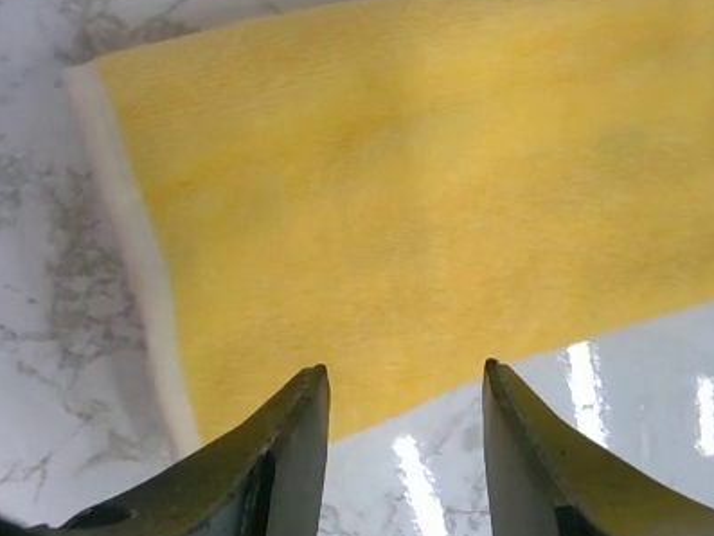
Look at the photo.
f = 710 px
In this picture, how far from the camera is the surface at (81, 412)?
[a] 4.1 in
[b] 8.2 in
b
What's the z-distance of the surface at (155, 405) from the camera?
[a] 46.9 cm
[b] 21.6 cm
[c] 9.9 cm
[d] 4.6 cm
b
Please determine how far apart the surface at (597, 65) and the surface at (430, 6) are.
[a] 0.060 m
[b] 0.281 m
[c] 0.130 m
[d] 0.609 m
a
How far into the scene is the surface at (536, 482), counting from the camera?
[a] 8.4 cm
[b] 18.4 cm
a
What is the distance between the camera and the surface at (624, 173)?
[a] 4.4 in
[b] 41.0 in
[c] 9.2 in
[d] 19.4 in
c
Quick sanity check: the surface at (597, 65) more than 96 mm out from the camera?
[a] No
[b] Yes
b
